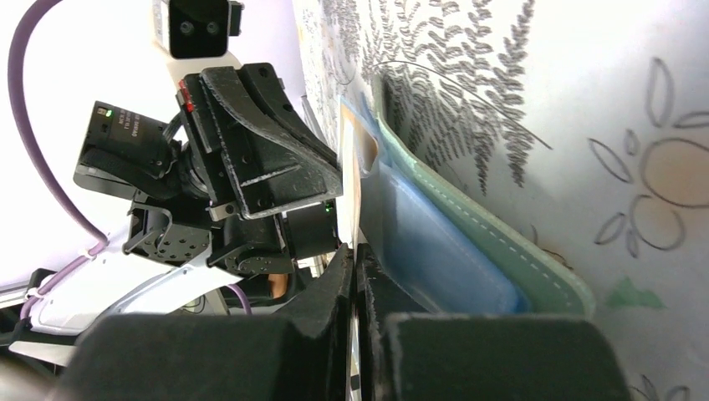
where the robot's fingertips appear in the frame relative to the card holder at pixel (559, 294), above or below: above
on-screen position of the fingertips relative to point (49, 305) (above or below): above
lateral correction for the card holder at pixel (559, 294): right
